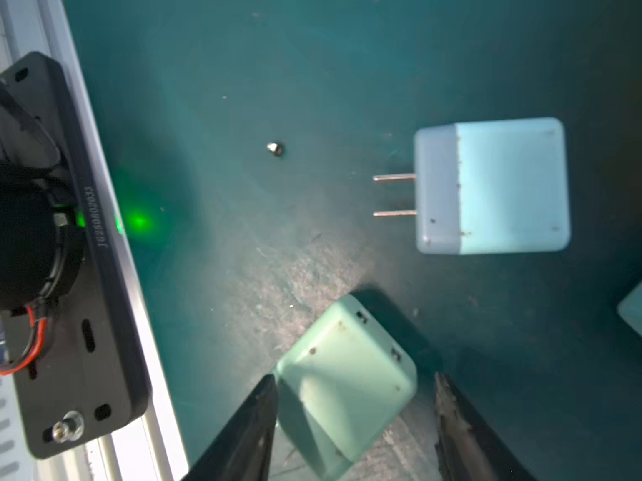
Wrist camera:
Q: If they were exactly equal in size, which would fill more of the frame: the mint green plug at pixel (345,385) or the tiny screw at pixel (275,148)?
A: The mint green plug.
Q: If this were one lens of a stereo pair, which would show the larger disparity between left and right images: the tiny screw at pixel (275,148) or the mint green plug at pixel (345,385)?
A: The mint green plug.
